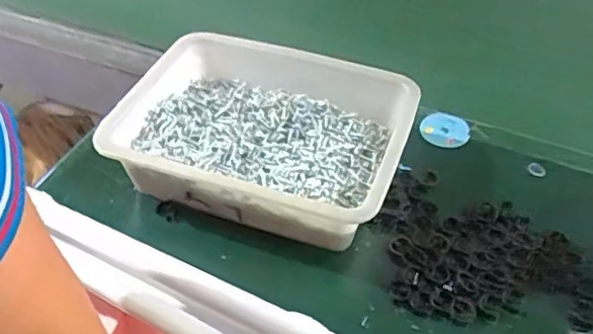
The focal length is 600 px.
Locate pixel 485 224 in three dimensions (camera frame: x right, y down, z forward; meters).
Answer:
(0.155, 0.047, 0.489)

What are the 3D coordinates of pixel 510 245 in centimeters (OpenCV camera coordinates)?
(17.1, 6.3, 47.7)

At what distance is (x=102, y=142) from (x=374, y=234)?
0.752ft

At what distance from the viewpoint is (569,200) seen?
512mm

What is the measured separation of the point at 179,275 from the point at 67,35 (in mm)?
612

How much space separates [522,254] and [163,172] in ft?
0.952

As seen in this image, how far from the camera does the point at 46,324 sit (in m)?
0.245

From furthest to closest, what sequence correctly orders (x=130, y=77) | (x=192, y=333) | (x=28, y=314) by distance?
(x=130, y=77), (x=192, y=333), (x=28, y=314)

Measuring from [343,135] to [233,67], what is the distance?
0.130 meters

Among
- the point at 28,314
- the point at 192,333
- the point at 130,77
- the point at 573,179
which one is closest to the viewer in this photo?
the point at 28,314

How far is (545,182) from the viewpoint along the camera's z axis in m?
0.536

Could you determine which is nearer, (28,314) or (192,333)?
(28,314)

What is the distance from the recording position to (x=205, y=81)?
0.583m

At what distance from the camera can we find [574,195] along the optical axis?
52.3cm

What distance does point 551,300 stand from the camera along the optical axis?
0.446 metres

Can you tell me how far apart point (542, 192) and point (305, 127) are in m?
0.219

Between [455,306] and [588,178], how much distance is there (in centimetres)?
20.8

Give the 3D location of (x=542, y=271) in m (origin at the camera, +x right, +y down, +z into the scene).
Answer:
(0.190, 0.081, 0.459)

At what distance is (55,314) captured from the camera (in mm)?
250

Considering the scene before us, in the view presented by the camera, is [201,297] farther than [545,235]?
No

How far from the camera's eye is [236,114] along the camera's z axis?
0.554 m

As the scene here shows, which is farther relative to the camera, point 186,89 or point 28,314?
point 186,89

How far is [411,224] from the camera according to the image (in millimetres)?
490
